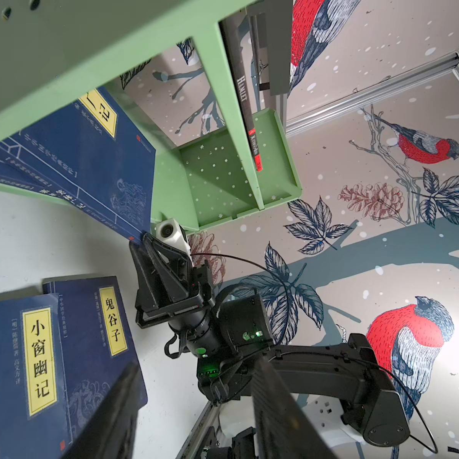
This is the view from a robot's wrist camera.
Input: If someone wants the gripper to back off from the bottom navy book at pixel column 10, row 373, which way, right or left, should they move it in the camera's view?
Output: right
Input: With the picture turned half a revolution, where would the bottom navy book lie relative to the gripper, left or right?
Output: right
